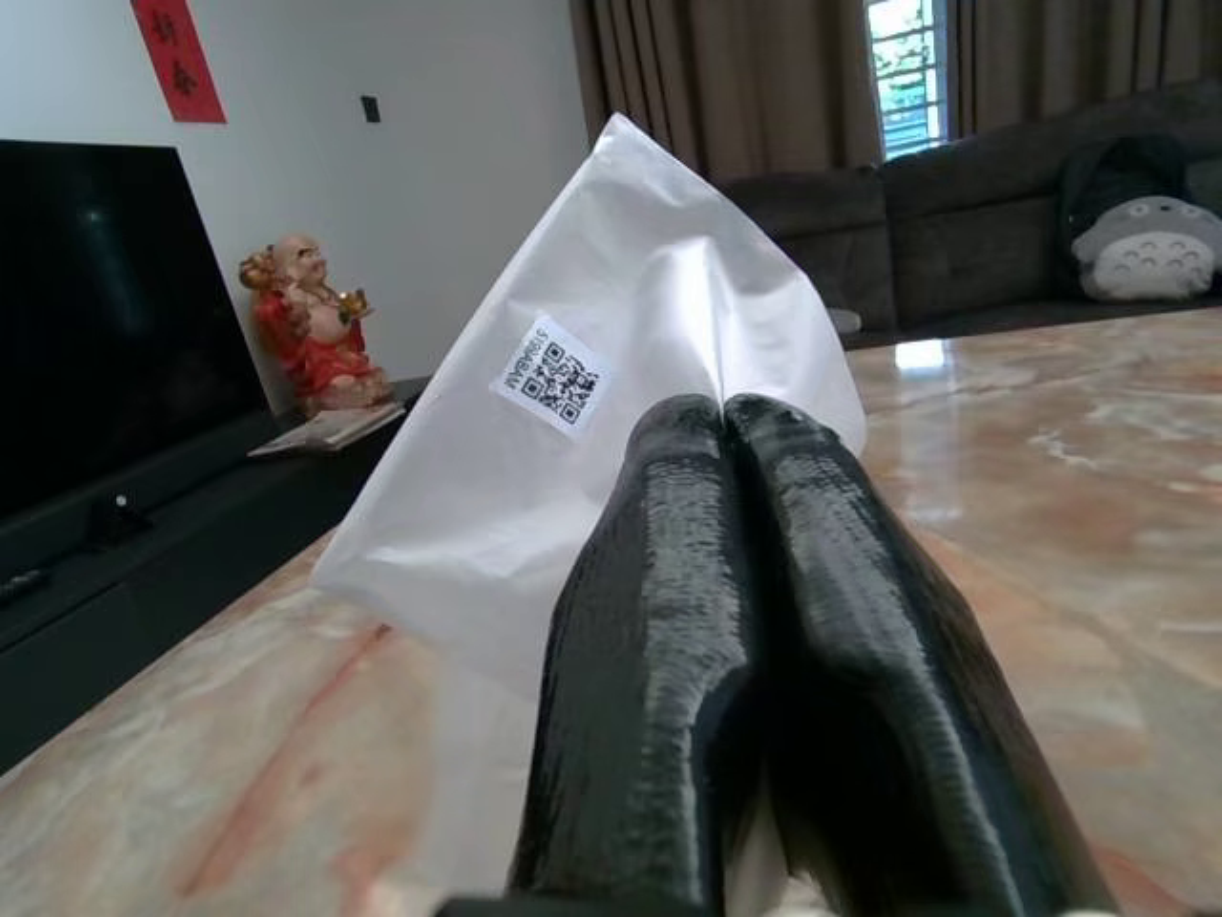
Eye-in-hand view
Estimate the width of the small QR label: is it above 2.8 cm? no
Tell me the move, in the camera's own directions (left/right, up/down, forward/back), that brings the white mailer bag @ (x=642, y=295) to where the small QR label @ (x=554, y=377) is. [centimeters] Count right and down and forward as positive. [-1.5, 1.5, -0.9]
